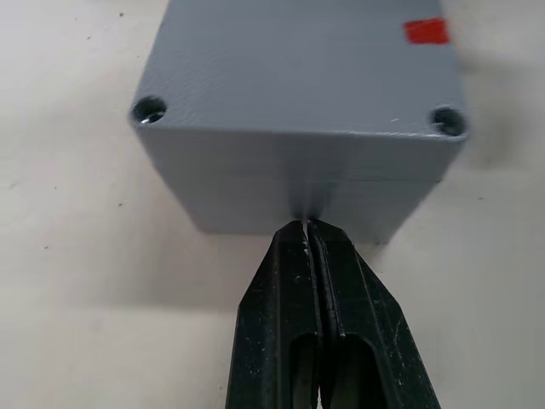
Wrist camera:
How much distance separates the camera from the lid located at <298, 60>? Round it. 0.07 m
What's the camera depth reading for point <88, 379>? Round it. 0.10 m
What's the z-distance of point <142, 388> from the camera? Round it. 0.10 m
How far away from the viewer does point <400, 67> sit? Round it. 0.07 m
